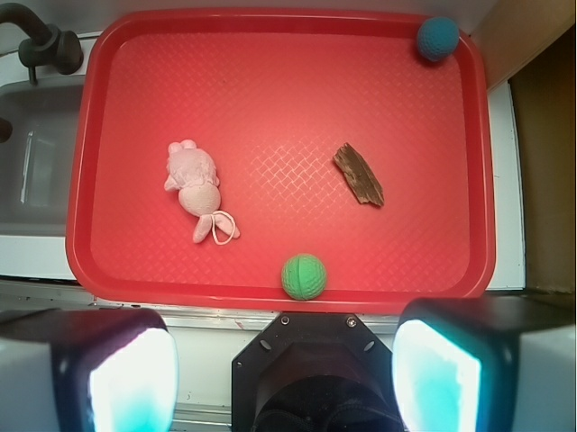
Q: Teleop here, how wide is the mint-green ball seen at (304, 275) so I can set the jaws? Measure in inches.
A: I'd put it at 1.7 inches.
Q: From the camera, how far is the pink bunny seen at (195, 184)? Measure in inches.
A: That's 11.7 inches.
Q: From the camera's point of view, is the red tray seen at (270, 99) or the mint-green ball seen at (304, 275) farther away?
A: That's the red tray.
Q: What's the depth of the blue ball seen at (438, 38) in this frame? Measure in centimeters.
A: Looks like 29.8 centimeters.
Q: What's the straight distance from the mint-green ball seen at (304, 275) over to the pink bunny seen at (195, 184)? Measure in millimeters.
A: Roughly 139 millimeters.
